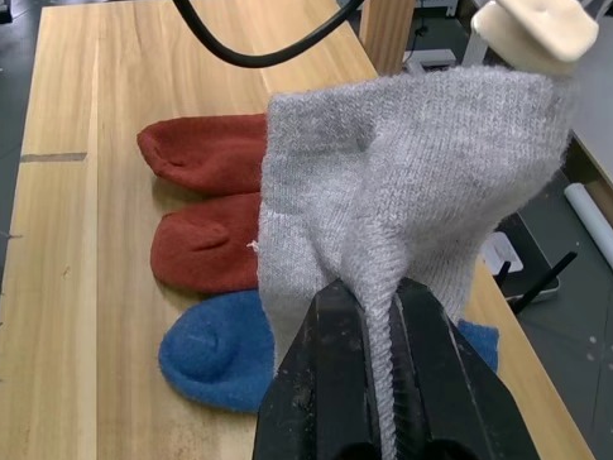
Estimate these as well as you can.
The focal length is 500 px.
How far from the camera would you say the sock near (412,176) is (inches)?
3.5
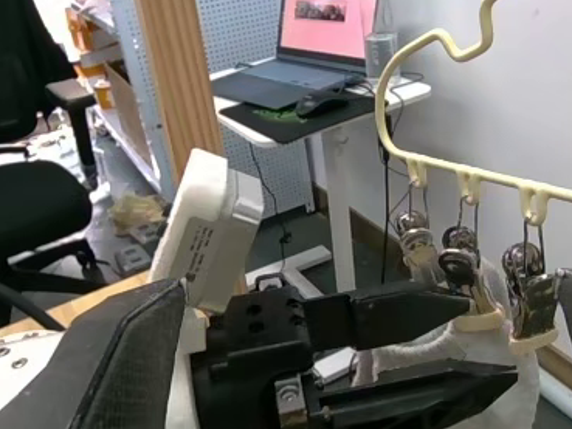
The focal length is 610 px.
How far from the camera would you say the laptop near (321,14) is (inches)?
56.1
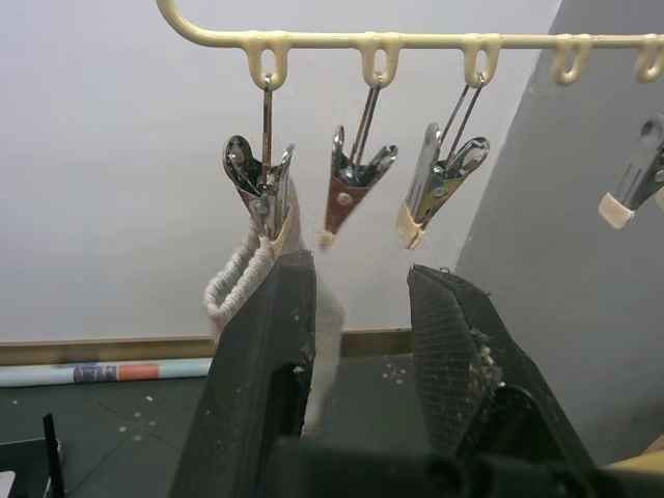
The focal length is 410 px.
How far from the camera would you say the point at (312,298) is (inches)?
3.1
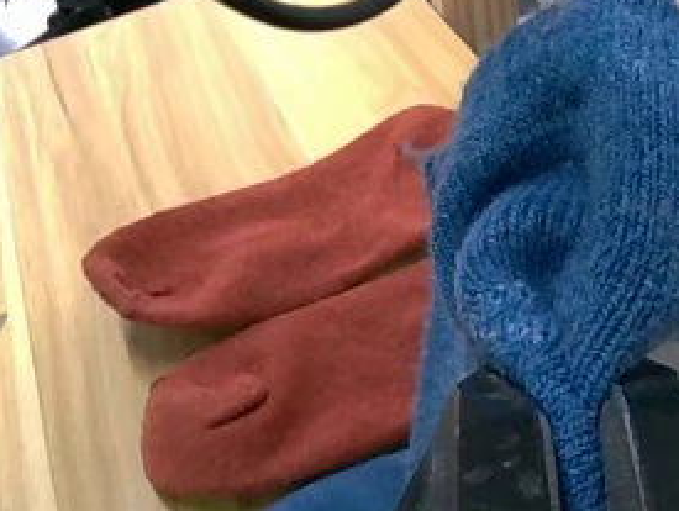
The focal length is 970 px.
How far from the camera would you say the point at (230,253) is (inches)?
16.5
